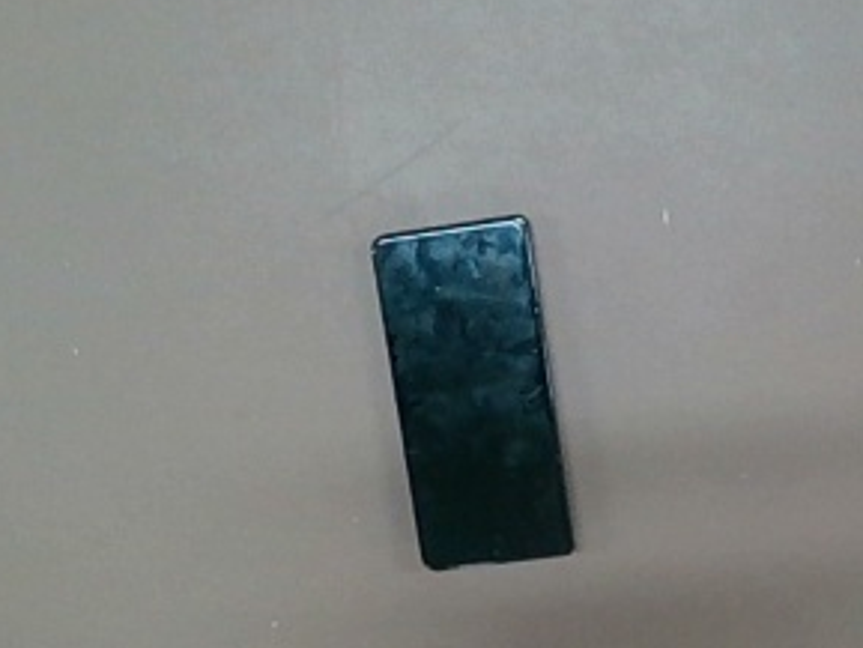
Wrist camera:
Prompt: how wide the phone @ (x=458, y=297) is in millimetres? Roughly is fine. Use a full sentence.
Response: In reality, the phone @ (x=458, y=297) is 69 mm wide.

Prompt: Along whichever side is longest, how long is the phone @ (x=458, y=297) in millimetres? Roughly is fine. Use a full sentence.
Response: Measured along its longest side, the phone @ (x=458, y=297) is about 155 mm.

